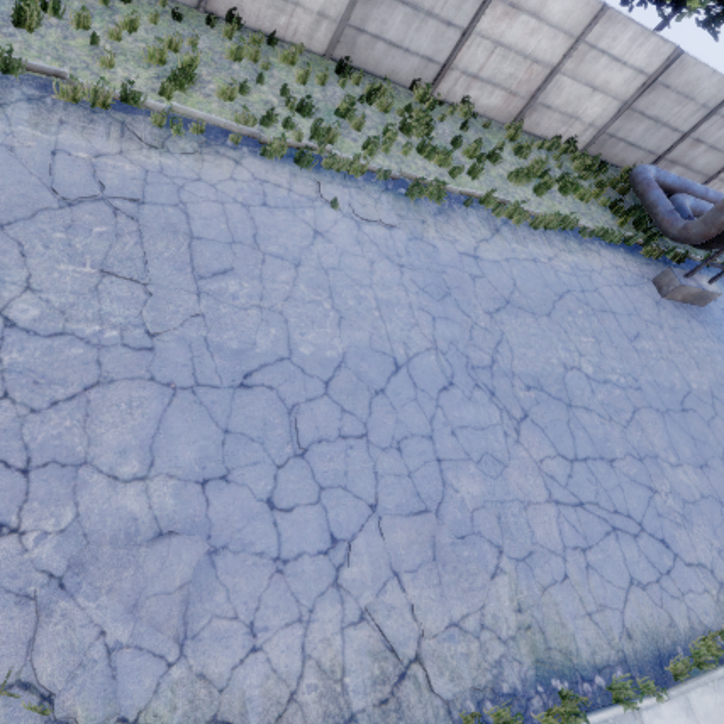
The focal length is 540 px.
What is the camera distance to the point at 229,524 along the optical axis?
19.3 ft

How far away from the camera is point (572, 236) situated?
12804 mm

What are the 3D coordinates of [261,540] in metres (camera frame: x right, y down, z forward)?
(-1.03, 1.80, 5.97)

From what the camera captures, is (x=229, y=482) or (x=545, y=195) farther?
(x=545, y=195)

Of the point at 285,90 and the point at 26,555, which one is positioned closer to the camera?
the point at 26,555

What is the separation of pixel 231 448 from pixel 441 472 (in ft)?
9.26

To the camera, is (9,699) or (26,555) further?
(26,555)

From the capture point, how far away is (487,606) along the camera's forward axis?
22.3 feet

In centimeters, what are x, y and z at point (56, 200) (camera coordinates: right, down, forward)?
(-391, -210, 684)

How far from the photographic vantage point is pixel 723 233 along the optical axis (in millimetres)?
12860

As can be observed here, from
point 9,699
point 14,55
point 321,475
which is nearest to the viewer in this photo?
point 9,699

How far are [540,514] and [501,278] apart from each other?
180 inches

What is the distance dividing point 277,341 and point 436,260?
12.8ft

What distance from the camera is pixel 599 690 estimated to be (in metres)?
6.91

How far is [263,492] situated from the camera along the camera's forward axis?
6223mm

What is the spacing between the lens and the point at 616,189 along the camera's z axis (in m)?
15.7

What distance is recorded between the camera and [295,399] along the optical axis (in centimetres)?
699

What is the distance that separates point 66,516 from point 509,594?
502 centimetres

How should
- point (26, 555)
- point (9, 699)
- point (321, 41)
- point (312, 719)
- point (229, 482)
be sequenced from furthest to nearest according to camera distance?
point (321, 41)
point (229, 482)
point (312, 719)
point (26, 555)
point (9, 699)

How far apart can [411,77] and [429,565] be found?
1126 centimetres

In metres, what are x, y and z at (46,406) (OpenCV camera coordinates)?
(-3.16, 0.40, 5.64)

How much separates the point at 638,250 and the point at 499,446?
359 inches

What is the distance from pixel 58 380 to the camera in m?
5.80
